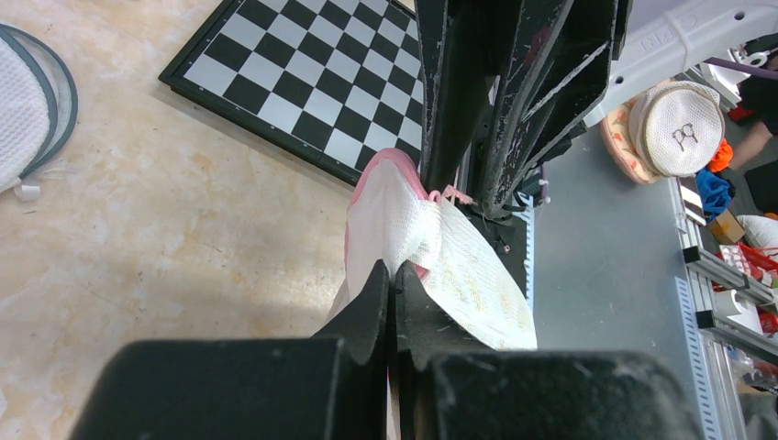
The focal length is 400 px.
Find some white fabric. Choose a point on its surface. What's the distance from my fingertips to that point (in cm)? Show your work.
Where the fingertips would meet: pixel (395, 271), depth ~ 14.9 cm
White fabric: pixel (676, 119), depth ~ 70.3 cm
Ahead = object depth - fingertip depth = 70.3 - 14.9 = 55.4 cm
Right of the fingertips ~ 50.4 cm
Down from the fingertips ~ -20.0 cm
Total distance = sqrt(ahead**2 + right**2 + down**2) = sqrt(55.4**2 + 50.4**2 + (-20.0)**2) = 77.5 cm
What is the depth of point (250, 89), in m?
0.392
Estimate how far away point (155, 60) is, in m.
0.375
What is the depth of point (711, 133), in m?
0.718
